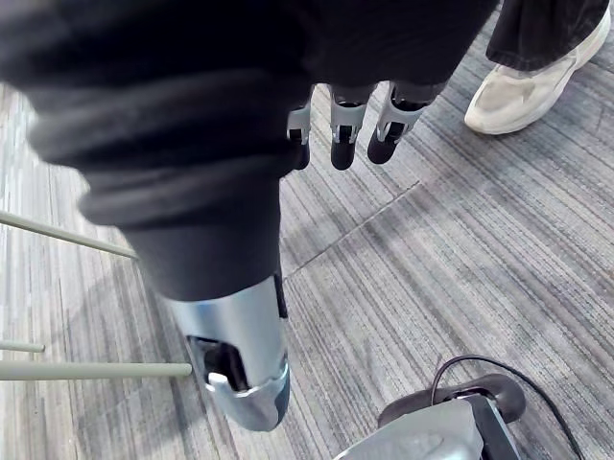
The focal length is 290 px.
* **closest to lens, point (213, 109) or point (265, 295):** Point (213, 109).
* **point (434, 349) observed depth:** 0.430 m.
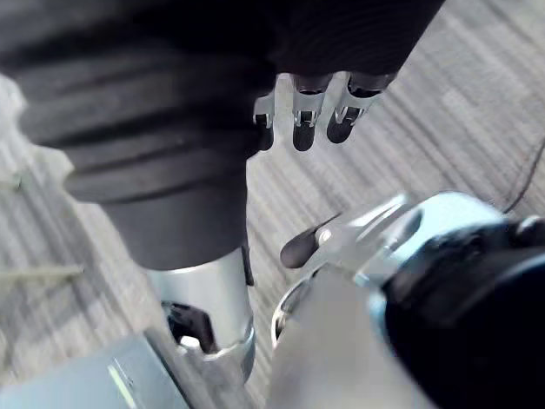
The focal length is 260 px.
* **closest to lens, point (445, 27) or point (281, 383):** Point (281, 383).
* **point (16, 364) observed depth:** 0.721 m.
